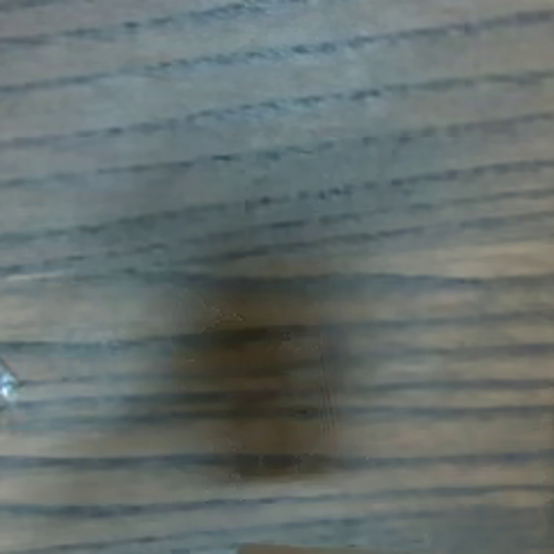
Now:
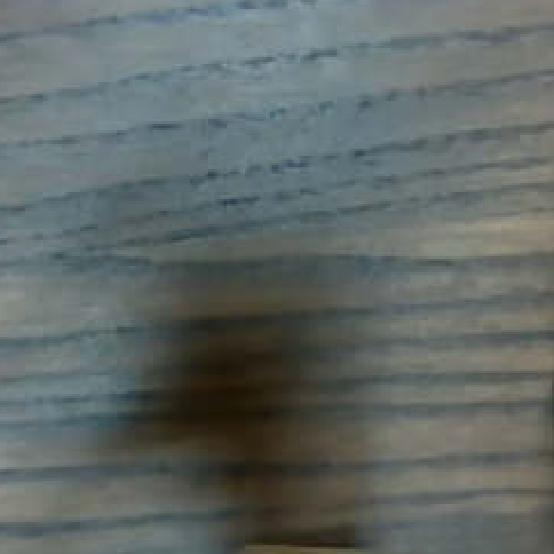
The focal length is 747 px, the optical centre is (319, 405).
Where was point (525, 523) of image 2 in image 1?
[537, 515]
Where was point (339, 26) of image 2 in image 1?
[383, 69]
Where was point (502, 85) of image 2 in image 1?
[527, 123]
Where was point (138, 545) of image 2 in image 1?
[192, 528]
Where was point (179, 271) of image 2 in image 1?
[235, 285]
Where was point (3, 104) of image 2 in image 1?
[85, 136]
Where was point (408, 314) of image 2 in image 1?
[437, 327]
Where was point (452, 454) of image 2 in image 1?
[473, 452]
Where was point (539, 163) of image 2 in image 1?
out of view
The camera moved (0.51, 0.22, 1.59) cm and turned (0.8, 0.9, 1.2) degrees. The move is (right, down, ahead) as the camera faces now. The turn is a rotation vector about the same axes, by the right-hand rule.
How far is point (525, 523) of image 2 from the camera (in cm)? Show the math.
Match in image 1: (537, 515)
Lens distortion: small
With the camera's turn undone = (537, 515) rotated by (-0.8, -0.9, -1.2) degrees = (527, 521)
Shift in x = 527 - 525 = 2 px, too small to triangulate
Estimated depth ≈ 14.2 cm
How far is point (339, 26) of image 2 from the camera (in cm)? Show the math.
Match in image 1: (383, 69)
Lens distortion: small
With the camera's turn undone = (383, 69) rotated by (-0.8, -0.9, -1.2) degrees = (364, 81)
Shift in y = 81 - 26 = 55 px
Pixels from centre = 81 - 405 = -324 px
Depth = (focal length × move down - pixels from centre × move ahead) / shift = (747 × 0.22 - (-324) × 1.59) / 55 = (164.34 - (-515.16)) / 55 = 679.5 / 55 = 12.4 cm
